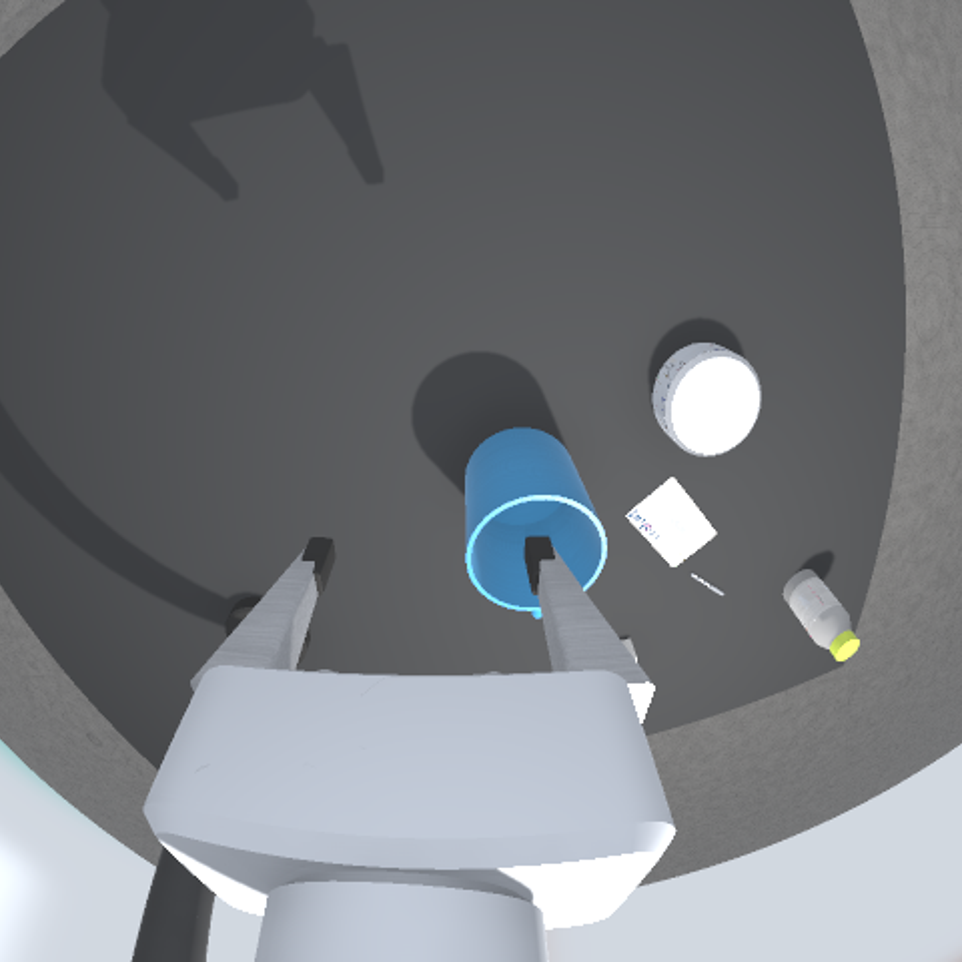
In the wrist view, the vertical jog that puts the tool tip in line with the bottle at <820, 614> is 194 mm down.
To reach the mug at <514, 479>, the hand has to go right.
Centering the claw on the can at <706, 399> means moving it 194 mm to the right and 9 mm up.
